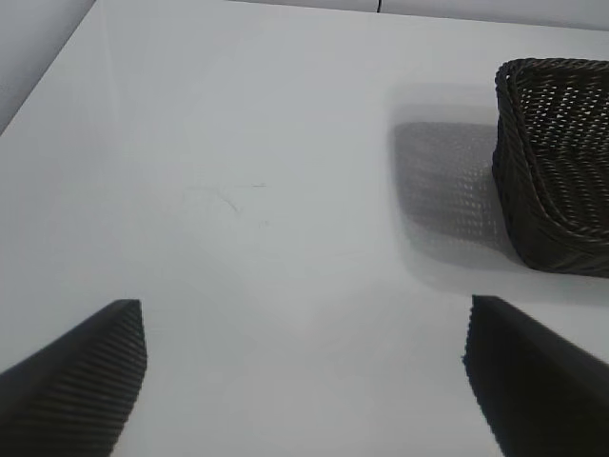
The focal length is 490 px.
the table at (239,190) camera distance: 44.8 centimeters
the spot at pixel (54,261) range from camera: 38.7 centimeters
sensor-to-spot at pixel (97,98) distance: 51.2 centimeters
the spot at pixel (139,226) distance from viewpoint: 41.5 centimeters
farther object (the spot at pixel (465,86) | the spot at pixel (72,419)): the spot at pixel (465,86)
